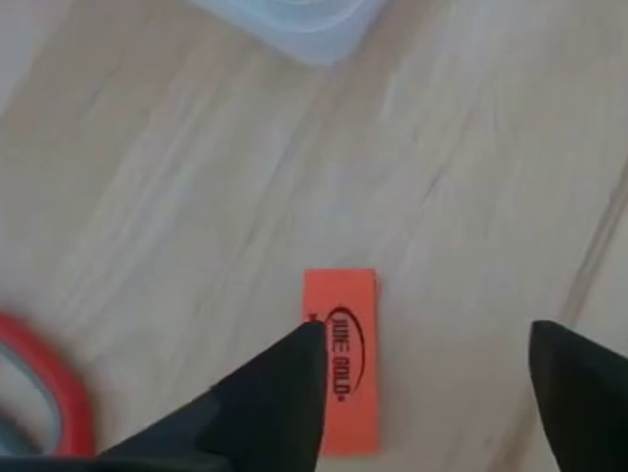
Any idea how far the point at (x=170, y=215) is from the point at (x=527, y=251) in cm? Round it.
10
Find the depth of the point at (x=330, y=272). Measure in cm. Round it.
15
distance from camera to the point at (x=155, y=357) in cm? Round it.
16
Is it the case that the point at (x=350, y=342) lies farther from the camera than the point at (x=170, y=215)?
No
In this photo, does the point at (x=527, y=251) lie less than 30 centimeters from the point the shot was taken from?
Yes
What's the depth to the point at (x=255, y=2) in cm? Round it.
15
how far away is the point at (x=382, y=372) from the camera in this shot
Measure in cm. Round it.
14
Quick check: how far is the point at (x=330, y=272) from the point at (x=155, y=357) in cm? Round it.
5
